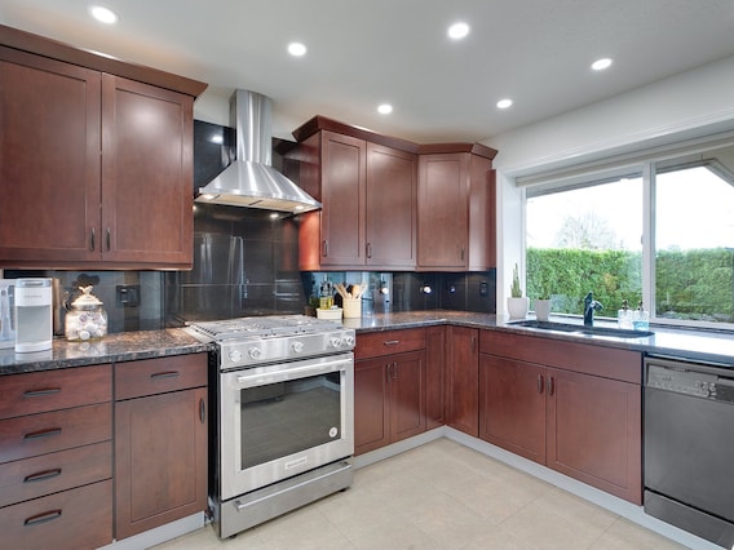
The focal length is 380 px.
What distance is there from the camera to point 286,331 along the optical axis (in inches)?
90.0

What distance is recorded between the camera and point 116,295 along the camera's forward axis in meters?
2.27

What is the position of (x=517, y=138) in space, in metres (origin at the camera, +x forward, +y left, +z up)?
(3.40, -1.32, 1.20)

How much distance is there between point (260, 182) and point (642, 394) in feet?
8.28

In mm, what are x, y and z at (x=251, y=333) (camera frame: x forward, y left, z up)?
(2153, 671, -339)

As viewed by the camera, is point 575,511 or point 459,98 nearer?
point 575,511

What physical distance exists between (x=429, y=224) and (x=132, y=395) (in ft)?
8.54

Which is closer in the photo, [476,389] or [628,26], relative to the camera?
[628,26]

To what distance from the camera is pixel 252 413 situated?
6.65ft

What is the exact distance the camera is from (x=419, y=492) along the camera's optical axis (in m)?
2.35

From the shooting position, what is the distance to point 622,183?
3020 mm

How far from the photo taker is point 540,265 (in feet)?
11.6

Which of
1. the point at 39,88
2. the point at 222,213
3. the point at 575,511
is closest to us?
the point at 39,88

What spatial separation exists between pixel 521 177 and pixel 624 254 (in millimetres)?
1094

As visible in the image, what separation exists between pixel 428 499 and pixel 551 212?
259 centimetres

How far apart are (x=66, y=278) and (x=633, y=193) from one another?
12.8 ft

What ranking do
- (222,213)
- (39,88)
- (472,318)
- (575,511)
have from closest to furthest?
1. (39,88)
2. (575,511)
3. (222,213)
4. (472,318)

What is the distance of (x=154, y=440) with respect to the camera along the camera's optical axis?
71.3 inches

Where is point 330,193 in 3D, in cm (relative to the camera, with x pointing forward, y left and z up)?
(290, 29, 63)

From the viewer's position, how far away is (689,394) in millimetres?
1913

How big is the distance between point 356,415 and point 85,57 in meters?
2.57

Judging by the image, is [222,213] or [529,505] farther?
[222,213]

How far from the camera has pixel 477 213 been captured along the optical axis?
138 inches
